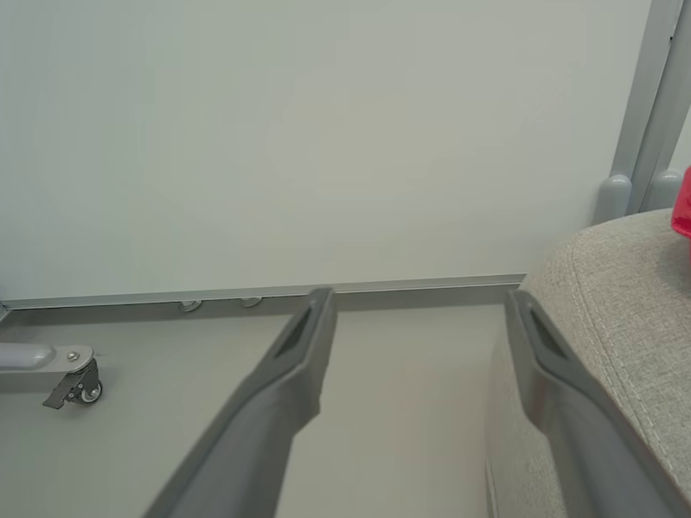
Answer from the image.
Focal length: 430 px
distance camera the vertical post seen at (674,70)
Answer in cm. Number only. 42
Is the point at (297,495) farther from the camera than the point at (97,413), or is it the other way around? point at (97,413)
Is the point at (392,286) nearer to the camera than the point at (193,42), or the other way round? point at (193,42)
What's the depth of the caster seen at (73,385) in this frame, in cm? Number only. 62
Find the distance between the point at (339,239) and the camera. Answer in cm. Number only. 61
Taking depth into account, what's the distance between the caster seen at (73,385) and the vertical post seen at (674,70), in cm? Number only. 85
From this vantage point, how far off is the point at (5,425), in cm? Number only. 65
